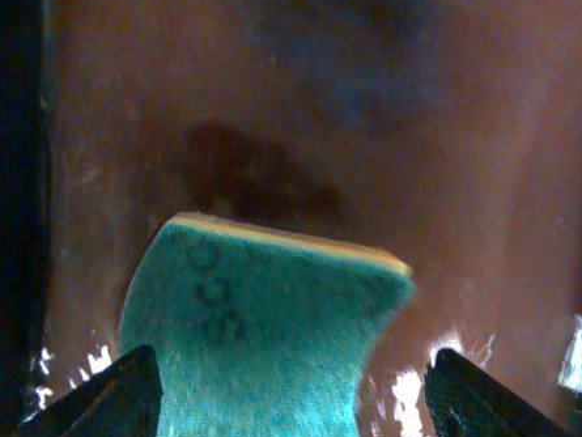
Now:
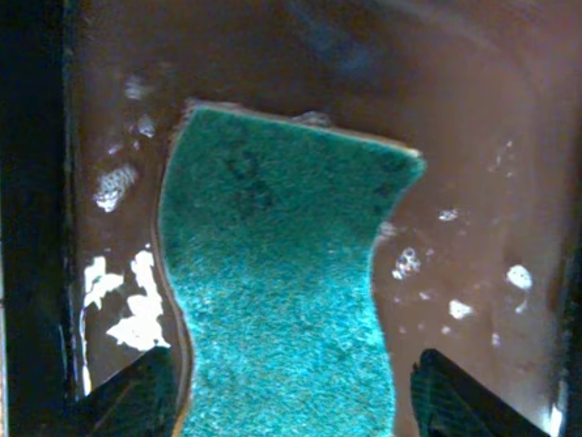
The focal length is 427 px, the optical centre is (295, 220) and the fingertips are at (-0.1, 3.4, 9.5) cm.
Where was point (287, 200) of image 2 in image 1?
[261, 329]
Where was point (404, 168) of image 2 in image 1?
[392, 287]
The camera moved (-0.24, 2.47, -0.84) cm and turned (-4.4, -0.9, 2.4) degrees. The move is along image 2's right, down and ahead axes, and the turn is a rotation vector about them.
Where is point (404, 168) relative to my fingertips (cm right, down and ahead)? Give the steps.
Match in image 1: (392, 287)
Lens distortion: small
Without the rotation = (392, 287) rotated by (4.4, 0.9, -2.4) degrees = (400, 250)
Shift in y = 250 - 168 = 82 px
Pixels from centre = 250 - 220 = 30 px
Depth = (focal length · move down - pixels from centre · move ahead) / shift = (427 · 2.47 - 30 · (-0.84)) / 82 = (1054.69 - (-25.2)) / 82 = 1079.89 / 82 = 13.2 cm
Right of the camera = (x - centre x) · depth / focal length = (404 - 295) · 13.2 / 427 = 3.4 cm
Down from the camera = (y - centre y) · depth / focal length = (168 - 220) · 13.2 / 427 = -1.6 cm
From the fingertips = (right, down, depth) - fingertips = (3.4, -1.6, 13.2) - (-0.1, 3.4, 9.5) = (3.5, -5.0, 3.7) cm
If I closed now, would that point be between the fingertips? no
